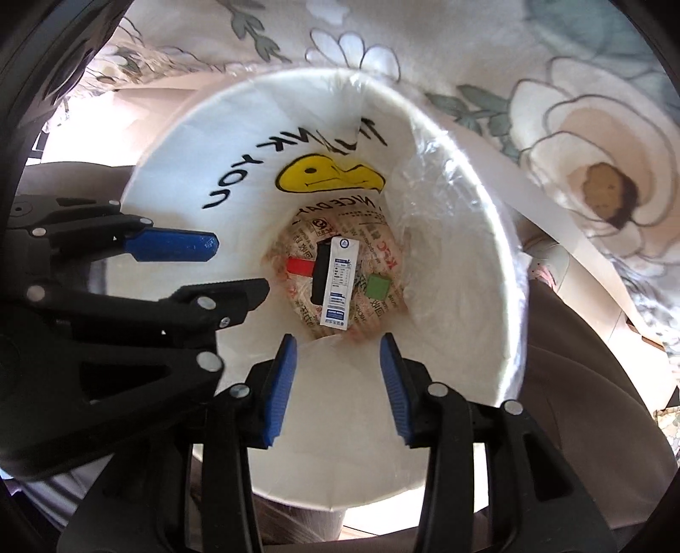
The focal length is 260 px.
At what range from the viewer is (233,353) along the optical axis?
23.5cm

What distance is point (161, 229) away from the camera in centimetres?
11.1

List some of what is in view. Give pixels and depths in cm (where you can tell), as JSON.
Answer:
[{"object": "green block", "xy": [378, 287], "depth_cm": 35.2}, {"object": "flower-patterned bedcover", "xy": [574, 128]}, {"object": "small milk carton", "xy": [338, 283], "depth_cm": 34.2}, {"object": "white bin", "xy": [463, 179], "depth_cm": 8.2}, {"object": "red block", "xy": [300, 265], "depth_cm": 38.6}]

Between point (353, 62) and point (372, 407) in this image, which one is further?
point (372, 407)

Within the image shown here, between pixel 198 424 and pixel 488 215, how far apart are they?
11.9cm

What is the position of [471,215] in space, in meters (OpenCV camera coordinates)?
(0.051, -0.024, 0.087)

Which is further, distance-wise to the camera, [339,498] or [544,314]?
[544,314]

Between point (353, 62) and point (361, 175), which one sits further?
point (361, 175)

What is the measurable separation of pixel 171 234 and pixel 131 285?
83 mm

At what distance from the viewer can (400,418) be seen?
3.08 inches

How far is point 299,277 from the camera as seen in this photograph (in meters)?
0.388

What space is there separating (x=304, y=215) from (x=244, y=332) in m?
0.173

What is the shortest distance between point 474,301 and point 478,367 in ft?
0.107

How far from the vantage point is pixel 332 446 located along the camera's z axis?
0.173 meters

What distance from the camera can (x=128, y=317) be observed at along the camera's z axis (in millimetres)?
57

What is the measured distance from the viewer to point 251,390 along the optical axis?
0.077 metres

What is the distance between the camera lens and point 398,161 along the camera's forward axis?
0.132m

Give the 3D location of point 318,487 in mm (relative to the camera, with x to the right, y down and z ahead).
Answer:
(-12, 140, 135)
